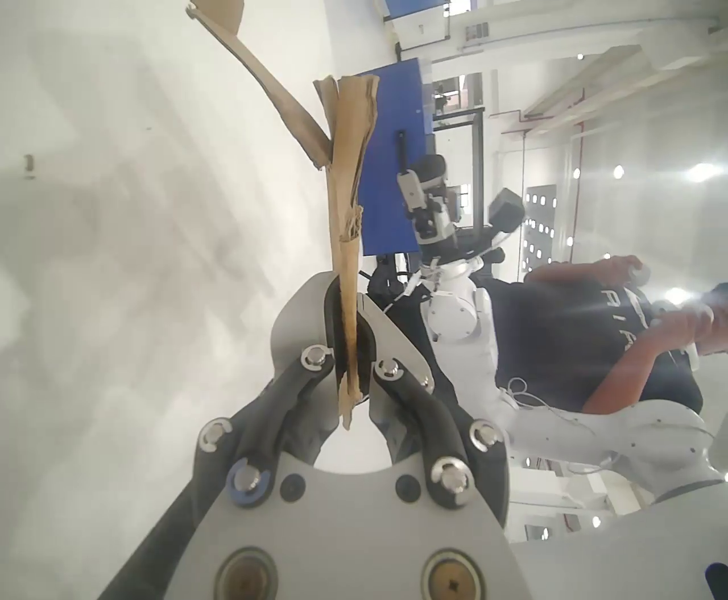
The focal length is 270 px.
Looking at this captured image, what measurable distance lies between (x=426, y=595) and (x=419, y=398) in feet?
0.145

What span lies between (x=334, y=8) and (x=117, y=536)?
358.5cm

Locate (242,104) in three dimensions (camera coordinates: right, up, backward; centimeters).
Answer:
(-10.8, 19.0, -25.7)

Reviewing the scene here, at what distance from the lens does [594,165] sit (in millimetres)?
5461

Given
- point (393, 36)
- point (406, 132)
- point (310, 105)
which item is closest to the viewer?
point (310, 105)

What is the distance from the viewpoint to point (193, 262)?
0.657 ft

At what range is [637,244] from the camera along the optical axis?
4.668m

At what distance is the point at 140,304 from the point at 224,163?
143 mm

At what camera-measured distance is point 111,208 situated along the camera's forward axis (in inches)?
5.84

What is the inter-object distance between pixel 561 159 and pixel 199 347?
8.233 metres

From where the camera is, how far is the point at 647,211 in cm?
440.4

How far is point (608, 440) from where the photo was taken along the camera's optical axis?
1.349 feet

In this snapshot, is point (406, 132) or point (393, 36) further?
point (393, 36)

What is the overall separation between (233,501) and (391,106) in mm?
700

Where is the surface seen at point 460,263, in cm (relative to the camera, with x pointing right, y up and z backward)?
(15.3, 5.3, -38.9)

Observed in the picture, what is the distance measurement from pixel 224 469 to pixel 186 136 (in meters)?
0.231

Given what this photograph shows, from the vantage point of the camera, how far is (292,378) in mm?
84

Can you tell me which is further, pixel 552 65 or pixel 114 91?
pixel 552 65

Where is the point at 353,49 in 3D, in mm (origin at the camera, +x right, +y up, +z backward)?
(-2, 2661, -2762)

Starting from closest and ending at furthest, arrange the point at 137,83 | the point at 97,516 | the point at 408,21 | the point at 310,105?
the point at 97,516 < the point at 137,83 < the point at 310,105 < the point at 408,21

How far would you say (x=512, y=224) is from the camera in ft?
1.057

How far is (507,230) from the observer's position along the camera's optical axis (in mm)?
327

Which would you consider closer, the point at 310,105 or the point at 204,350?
the point at 204,350
